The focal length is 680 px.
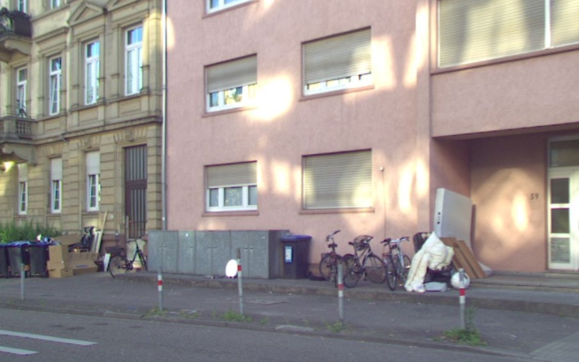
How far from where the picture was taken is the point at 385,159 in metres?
15.9

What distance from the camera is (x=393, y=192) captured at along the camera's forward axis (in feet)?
51.6

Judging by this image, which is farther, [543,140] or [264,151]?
[264,151]

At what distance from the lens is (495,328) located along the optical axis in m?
10.3

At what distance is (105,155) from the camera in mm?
22856

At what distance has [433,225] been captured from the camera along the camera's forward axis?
14.7m

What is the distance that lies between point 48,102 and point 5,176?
4.03m

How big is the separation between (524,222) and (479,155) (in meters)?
1.88

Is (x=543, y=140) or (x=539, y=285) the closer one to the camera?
(x=539, y=285)

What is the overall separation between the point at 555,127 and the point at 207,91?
10203 millimetres

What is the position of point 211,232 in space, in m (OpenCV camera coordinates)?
(-2.25, 1.45, 19.39)

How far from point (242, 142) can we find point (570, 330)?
1076cm

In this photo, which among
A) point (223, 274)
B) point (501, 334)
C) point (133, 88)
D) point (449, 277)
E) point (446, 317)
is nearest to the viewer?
point (501, 334)

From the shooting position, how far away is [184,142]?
809 inches

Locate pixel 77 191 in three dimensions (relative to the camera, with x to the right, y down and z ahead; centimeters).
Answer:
(-753, 35, 2389)

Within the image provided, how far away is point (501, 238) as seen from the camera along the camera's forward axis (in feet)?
51.1

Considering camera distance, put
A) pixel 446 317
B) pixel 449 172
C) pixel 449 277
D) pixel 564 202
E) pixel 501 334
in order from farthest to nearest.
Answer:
pixel 564 202 → pixel 449 172 → pixel 449 277 → pixel 446 317 → pixel 501 334

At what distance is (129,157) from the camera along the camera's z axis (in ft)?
74.0

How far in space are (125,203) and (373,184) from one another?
32.2 ft

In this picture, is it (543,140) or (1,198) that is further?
(1,198)

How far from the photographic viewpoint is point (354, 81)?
55.1 feet

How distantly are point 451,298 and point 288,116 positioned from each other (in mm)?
7148

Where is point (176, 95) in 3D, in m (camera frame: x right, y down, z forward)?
(-3.50, -2.55, 20.96)
